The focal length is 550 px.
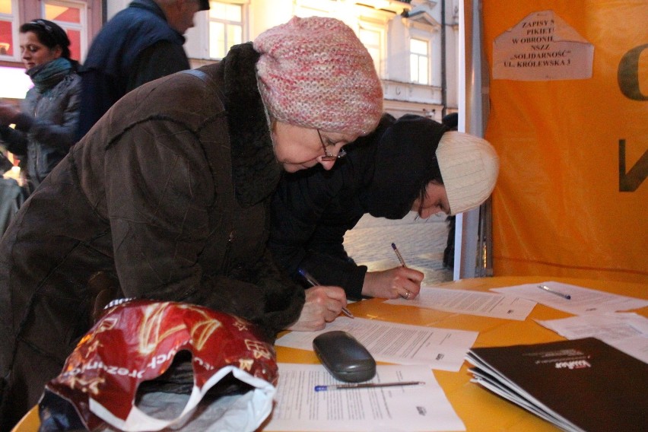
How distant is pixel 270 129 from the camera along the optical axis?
1.20 m

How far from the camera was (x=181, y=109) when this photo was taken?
1002mm

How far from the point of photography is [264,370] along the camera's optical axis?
77 cm

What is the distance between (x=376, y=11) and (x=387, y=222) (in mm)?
7148

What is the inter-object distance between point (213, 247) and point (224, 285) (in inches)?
3.4

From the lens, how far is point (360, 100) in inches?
44.3

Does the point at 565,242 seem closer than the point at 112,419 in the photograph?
No

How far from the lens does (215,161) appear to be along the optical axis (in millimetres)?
1064

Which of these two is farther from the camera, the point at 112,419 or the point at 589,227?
the point at 589,227

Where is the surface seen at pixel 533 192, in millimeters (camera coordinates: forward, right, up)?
(2910, 1105, 122)

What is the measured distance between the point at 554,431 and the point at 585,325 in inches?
25.4

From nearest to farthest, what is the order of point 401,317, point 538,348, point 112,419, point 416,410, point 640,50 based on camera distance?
1. point 112,419
2. point 416,410
3. point 538,348
4. point 401,317
5. point 640,50

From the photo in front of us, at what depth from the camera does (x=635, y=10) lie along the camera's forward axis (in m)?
2.56

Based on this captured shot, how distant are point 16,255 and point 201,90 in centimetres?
49

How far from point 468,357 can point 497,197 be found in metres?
2.16

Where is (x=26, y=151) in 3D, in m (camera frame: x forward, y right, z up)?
(2.62, -1.41, 0.30)

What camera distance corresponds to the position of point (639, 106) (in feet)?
8.48

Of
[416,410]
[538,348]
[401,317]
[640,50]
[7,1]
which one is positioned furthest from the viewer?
[7,1]

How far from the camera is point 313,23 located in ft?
3.67

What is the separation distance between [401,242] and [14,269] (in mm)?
6314

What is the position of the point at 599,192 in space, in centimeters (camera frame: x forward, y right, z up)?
(271, 136, 11)

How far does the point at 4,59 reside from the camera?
9.14 m

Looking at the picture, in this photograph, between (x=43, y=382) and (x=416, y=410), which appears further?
(x=43, y=382)
